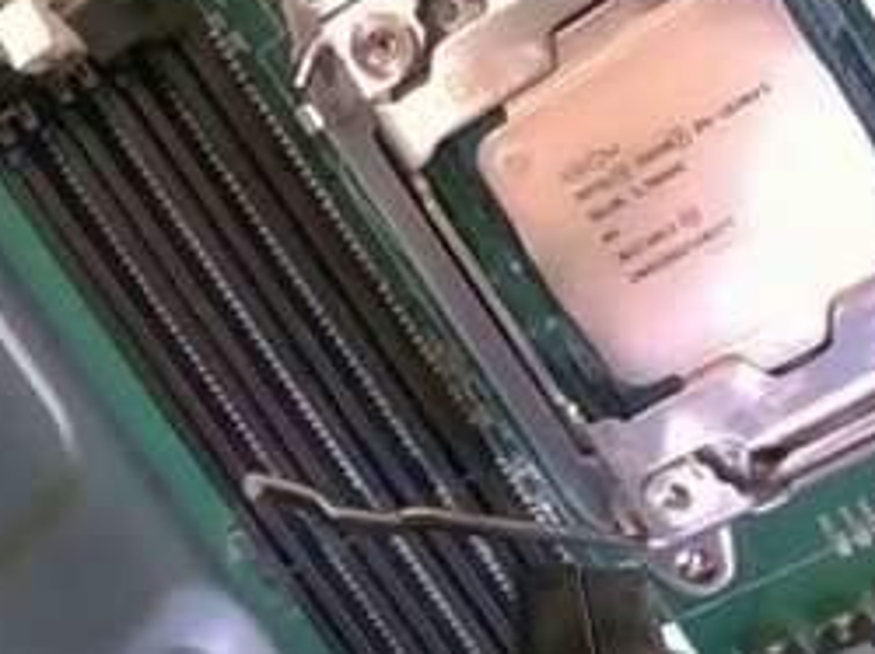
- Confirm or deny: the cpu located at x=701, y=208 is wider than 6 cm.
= no
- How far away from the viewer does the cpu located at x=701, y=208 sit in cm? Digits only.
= 16.8
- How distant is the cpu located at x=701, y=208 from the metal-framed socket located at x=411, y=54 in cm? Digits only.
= 4.0
